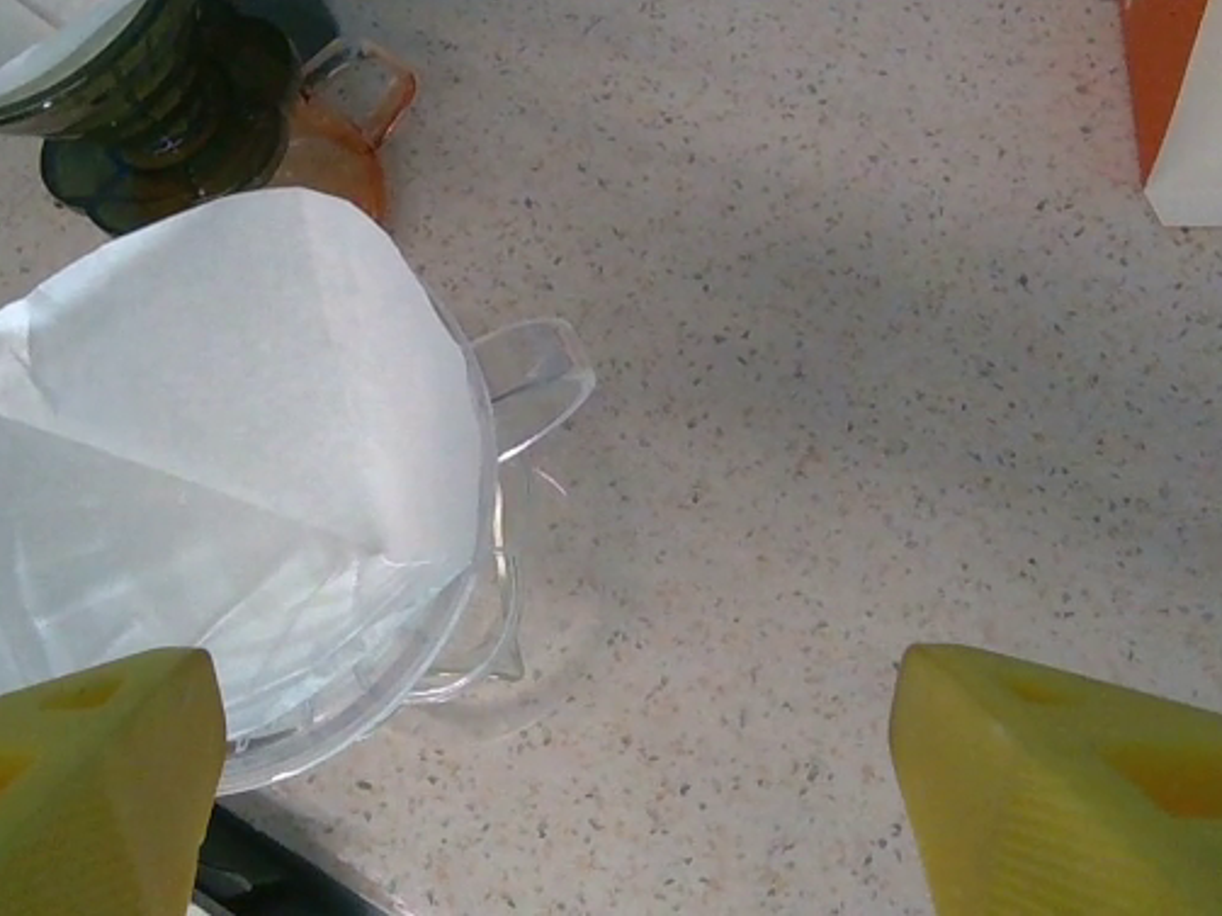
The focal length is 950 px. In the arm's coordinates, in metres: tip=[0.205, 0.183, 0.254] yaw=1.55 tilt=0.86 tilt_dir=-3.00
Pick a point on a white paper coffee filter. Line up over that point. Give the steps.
White paper coffee filter: at (176, 433)
Spot straight below the gripper: (691, 715)
Gap right in the picture ≈ -0.089 m
Gap up in the picture ≈ 0.051 m
Picture right, in the arm's axes = (cos(yaw), sin(yaw)) = (cos(1.55), sin(1.55)) = (0.021, 1.000)
Picture up, in the arm's axes = (-sin(yaw), cos(yaw)) = (-1.000, 0.021)
Move = gap right · picture right + gap up · picture up = -0.089 · (0.021, 1.000) + 0.051 · (-1.000, 0.021) = (-0.053, -0.088) m
Target = tip + move = (0.205, 0.183) + (-0.053, -0.088) = (0.152, 0.095) m
Distance to move = √((-0.053)² + (-0.088)²) = 0.103 m
Already lined up (within 0.02 m)? 0.103 ≥ 0.02, so no
